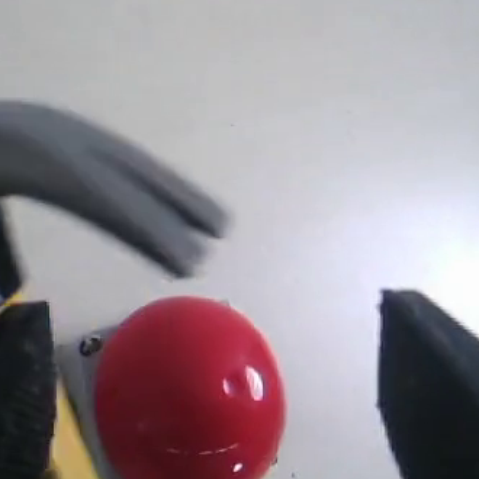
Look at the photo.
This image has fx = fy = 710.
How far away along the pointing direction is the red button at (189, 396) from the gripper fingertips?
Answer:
14.1 cm.
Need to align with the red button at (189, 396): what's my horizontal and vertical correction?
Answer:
0.8 cm to the left and 12.4 cm down.
